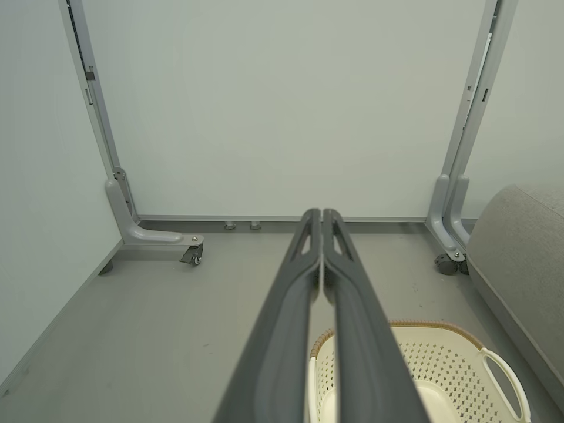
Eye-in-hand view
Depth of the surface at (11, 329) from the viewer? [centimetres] The depth is 50.1 centimetres.
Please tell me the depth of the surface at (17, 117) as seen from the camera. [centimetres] Approximately 49.7 centimetres.
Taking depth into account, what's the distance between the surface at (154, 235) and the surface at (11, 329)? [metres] Approximately 0.363 metres.
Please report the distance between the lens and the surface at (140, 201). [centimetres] About 91.2 centimetres from the camera.
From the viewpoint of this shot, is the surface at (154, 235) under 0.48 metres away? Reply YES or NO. NO.
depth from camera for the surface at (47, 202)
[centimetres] Its depth is about 57.3 centimetres.
